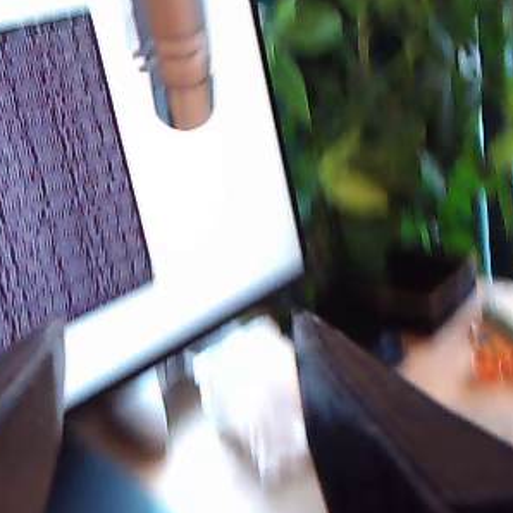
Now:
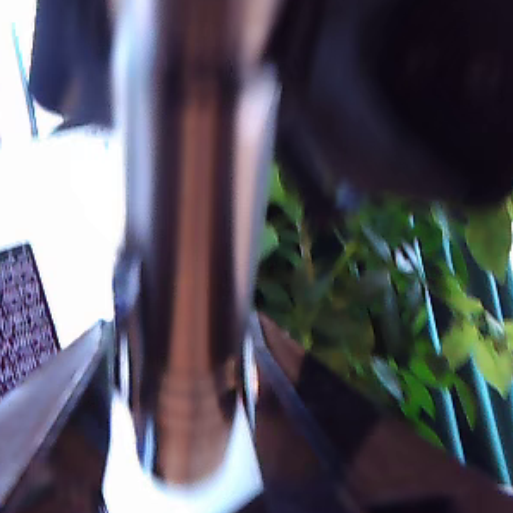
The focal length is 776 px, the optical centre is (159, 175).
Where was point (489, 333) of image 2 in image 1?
out of view
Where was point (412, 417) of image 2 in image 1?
[448, 216]
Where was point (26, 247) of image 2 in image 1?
[86, 16]
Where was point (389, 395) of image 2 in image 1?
[431, 192]
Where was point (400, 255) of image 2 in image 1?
[463, 54]
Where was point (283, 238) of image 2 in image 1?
[346, 32]
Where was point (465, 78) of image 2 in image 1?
moved
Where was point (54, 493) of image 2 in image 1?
on the gripper
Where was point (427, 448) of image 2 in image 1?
on the gripper
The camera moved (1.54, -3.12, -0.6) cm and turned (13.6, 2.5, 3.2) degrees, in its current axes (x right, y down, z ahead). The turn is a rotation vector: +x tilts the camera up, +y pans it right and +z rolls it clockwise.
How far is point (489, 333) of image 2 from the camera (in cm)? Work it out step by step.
In image 1: out of view, so can't triangulate
Depth by eye ~ 75.4 cm
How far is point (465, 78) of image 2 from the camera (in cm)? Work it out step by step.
In image 1: it moved, so can't triangulate
Depth by eye ~ 13.0 cm
